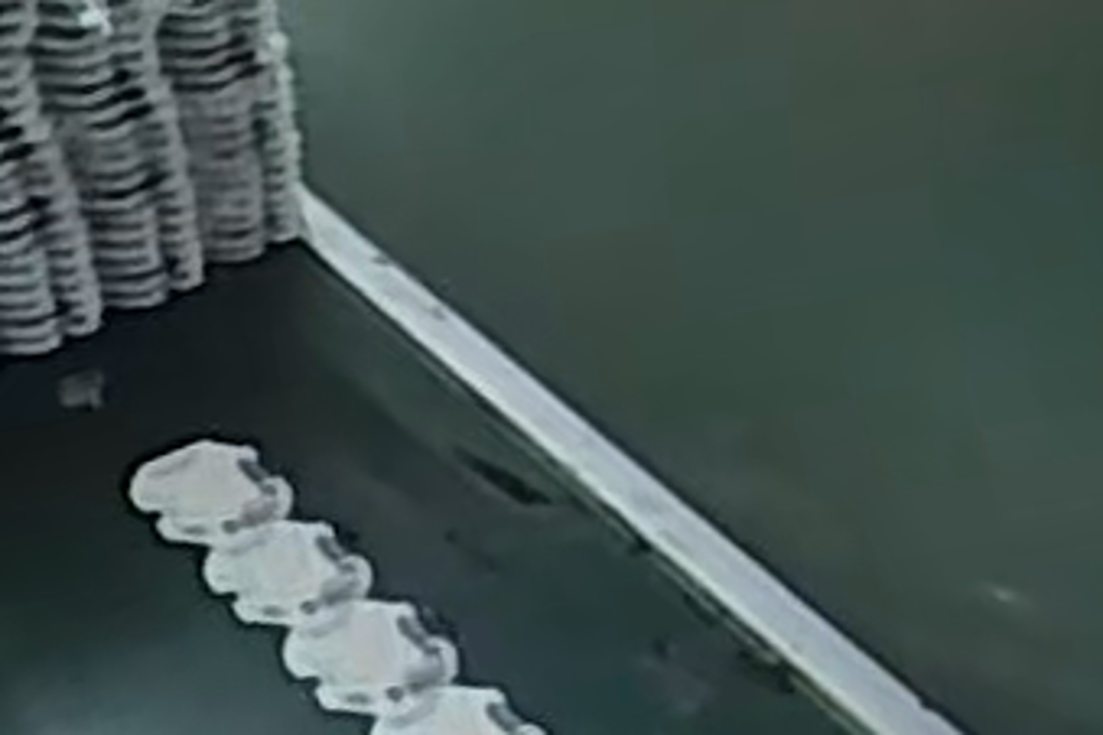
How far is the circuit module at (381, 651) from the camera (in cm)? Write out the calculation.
Edge pixels: (282, 657), (458, 657)
Actual span ≈ 5.6 cm
Apparent span = 458 − 282 = 176 px
Focal length ≈ 2270 px
Distance = focal length × actual span / apparent span = 2270 × 5.6 / 176 = 72.2 cm
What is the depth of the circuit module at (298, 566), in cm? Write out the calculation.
Edge pixels: (231, 610), (365, 559)
Actual span ≈ 4.8 cm
Apparent span = √((365 − 231)² + (610 − 559)²) = 143 px
Distance = focal length × actual span / apparent span = 2270 × 4.8 / 143 = 76.2 cm
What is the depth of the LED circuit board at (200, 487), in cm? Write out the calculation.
Edge pixels: (126, 493), (293, 493)
Actual span ≈ 5.8 cm
Apparent span = 293 − 126 = 167 px
Distance = focal length × actual span / apparent span = 2270 × 5.8 / 167 = 78.8 cm
